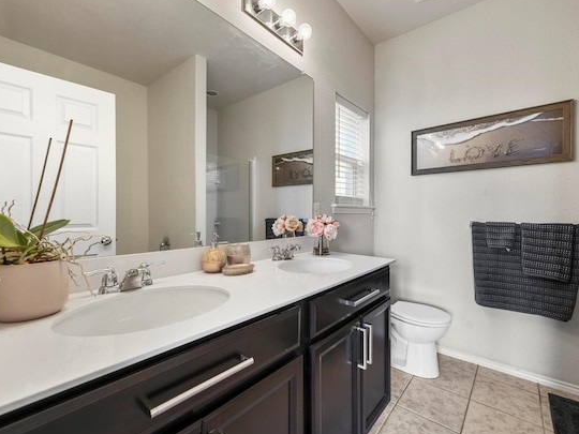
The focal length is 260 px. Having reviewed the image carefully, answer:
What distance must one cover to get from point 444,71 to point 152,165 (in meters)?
2.26

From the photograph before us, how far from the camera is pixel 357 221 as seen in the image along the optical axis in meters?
2.22

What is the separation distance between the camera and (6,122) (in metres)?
0.81

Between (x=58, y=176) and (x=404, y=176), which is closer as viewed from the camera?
(x=58, y=176)

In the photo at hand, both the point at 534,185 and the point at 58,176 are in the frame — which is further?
the point at 534,185

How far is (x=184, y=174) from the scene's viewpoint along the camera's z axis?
1.19 metres

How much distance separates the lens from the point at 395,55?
7.53 ft

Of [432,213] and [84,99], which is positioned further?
[432,213]

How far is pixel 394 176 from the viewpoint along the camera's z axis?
2.30m

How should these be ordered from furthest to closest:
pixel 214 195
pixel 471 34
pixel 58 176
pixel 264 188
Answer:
1. pixel 471 34
2. pixel 264 188
3. pixel 214 195
4. pixel 58 176

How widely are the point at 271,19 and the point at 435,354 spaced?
2.45 m

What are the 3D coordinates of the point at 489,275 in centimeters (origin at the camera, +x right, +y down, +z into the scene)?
(142, 42, 176)

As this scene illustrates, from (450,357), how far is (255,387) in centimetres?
200

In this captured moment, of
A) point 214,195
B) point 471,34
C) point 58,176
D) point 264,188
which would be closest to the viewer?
point 58,176

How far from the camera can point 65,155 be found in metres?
0.90

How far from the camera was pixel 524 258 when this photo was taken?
1590 mm

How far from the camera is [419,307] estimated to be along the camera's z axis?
6.54 ft

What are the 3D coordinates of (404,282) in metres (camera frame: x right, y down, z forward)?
(1.03, 0.58, 2.25)

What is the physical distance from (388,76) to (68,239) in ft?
8.44

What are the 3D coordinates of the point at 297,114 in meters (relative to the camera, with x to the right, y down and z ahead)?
(0.06, -0.68, 1.71)

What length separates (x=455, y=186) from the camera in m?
1.98

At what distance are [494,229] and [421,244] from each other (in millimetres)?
547

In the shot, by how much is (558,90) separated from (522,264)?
1.15 metres
